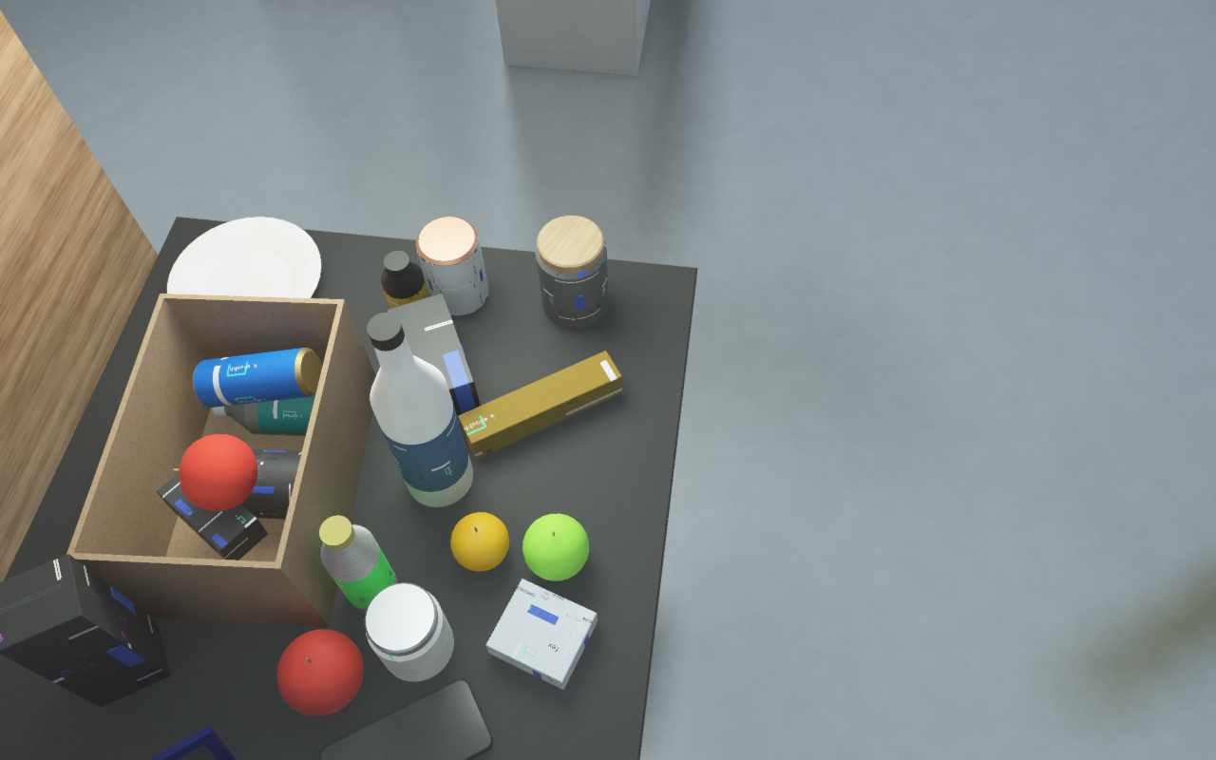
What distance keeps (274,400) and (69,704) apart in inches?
14.33

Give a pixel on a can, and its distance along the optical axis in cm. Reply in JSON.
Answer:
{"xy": [453, 264], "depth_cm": 116.0}

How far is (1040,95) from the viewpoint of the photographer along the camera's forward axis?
7.869 ft

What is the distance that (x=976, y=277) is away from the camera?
211.9cm

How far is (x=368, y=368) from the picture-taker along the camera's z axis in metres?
1.154

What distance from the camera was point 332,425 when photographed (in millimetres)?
1031

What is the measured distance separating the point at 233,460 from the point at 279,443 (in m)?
0.209

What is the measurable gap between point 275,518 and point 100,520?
0.176 meters

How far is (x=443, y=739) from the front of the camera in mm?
976

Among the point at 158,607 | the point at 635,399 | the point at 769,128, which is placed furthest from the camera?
the point at 769,128

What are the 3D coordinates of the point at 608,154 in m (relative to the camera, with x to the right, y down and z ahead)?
(0.001, -0.527, 2.327)

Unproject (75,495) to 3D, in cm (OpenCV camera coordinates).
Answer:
(-60.4, 13.1, 113.2)

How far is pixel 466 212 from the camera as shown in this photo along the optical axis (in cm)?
224.4

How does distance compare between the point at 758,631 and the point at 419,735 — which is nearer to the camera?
the point at 419,735

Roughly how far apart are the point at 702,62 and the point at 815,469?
1.140 m

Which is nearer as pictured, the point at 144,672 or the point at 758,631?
the point at 144,672

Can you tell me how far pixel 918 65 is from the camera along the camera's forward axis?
246.2 cm

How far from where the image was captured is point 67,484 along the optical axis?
114.0 cm
